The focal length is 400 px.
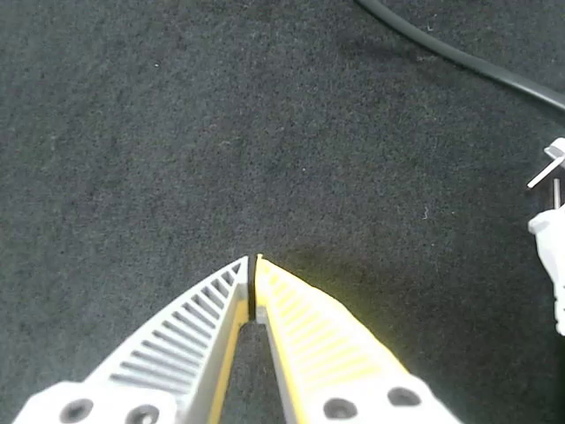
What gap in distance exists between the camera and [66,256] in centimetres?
15.0

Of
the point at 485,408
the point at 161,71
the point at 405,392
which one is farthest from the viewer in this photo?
the point at 161,71

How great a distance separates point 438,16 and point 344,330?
135 mm

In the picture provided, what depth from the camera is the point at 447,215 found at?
14.5cm

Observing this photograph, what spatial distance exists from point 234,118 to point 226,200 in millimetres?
33

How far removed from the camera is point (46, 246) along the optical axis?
0.496ft

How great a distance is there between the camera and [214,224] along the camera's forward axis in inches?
5.88

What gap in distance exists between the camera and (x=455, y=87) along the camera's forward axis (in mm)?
155

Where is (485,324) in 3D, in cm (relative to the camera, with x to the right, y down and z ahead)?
(7.3, 4.0, 13.8)

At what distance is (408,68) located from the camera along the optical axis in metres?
0.16

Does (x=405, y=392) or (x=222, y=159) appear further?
(x=222, y=159)

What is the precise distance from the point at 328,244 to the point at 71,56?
130mm

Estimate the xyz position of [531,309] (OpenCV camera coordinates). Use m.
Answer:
(0.088, 0.035, 0.138)

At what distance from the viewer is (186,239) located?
0.488 ft

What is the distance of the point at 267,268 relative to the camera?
0.12m

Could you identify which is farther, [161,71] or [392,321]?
[161,71]

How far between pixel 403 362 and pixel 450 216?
0.05 m

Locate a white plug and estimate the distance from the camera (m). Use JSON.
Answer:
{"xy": [552, 239], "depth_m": 0.132}
